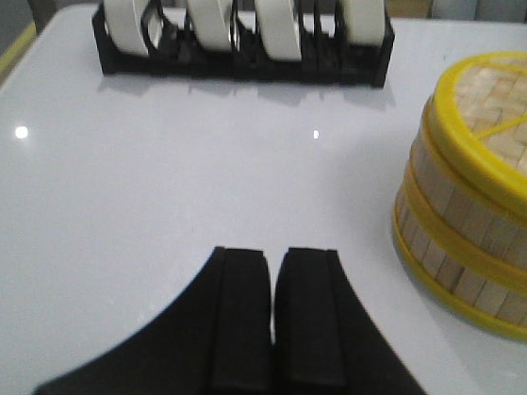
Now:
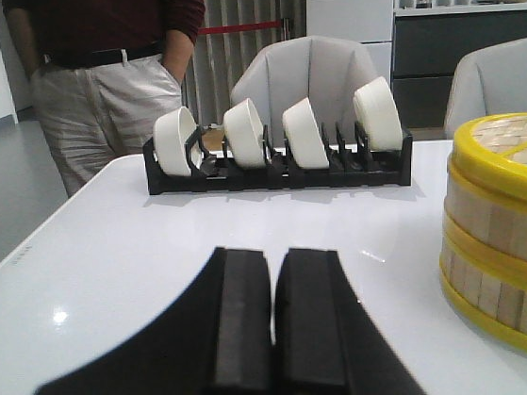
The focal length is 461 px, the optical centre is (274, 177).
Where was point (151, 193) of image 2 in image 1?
[105, 72]
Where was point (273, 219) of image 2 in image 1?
[237, 123]
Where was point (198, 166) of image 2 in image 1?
[156, 44]
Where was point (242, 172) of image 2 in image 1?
[206, 58]
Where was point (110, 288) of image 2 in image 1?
[63, 203]
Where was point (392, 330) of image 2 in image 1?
hidden
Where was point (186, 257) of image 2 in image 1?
[142, 169]
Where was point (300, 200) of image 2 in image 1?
[267, 98]
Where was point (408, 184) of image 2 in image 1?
[381, 85]
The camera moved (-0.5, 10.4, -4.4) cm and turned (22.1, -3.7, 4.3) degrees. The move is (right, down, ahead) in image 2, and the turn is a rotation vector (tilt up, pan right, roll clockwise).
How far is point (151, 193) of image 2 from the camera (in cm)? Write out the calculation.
In image 1: (105, 72)
Lens distortion: small
Corrected for the turn = (105, 72) rotated by (-22.1, 3.7, -4.3) degrees = (139, 264)
Parallax in y = 264 - 193 = 71 px
Pixels from centre = 264 - 177 = 87 px
Depth = (focal length * move down - pixels from centre * move ahead) / parallax = (461 * 10.4 - 87 * (-4.4)) / 71 = (4794.4 - (-382.8)) / 71 = 5177.2 / 71 = 72.9 cm
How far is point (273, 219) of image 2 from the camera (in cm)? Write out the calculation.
In image 1: (237, 123)
Lens distortion: small
Corrected for the turn = (237, 123) rotated by (-22.1, 3.7, -4.3) degrees = (269, 306)
Parallax in y = 306 - 219 = 87 px
Pixels from centre = 306 - 177 = 129 px
Depth = (focal length * move down - pixels from centre * move ahead) / parallax = (461 * 10.4 - 129 * (-4.4)) / 87 = (4794.4 - (-567.6)) / 87 = 5362 / 87 = 61.6 cm
